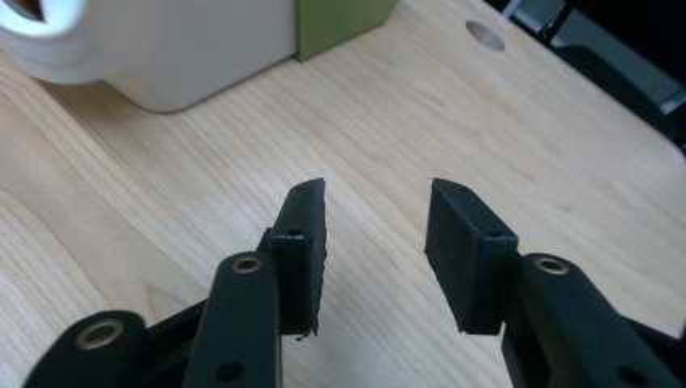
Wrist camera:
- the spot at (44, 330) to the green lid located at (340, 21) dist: 0.217 m
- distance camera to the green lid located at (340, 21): 0.229 m
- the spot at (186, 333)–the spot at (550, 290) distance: 0.067 m
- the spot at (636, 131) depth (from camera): 0.374 m
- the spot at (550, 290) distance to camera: 0.061 m
